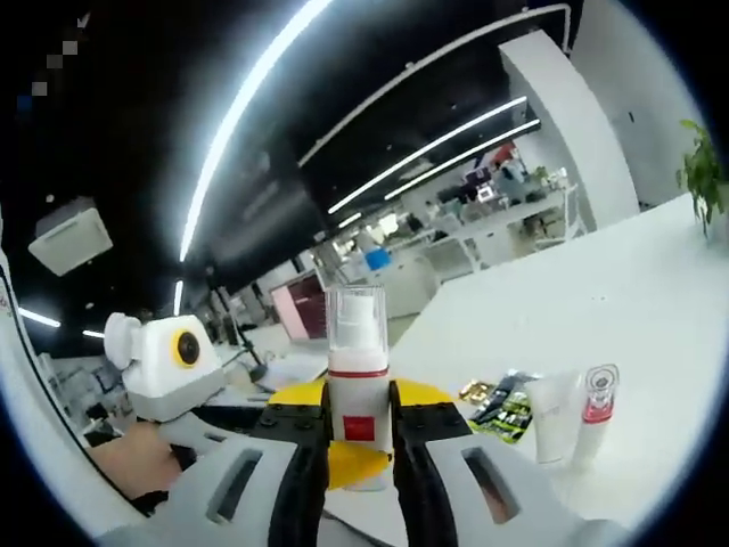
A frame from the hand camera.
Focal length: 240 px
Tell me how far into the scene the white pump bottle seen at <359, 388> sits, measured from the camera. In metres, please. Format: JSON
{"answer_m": 0.1}
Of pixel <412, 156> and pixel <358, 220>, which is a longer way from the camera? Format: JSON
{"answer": "pixel <358, 220>"}
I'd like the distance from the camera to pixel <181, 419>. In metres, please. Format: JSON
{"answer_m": 0.1}
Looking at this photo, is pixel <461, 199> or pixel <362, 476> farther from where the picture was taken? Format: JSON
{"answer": "pixel <461, 199>"}
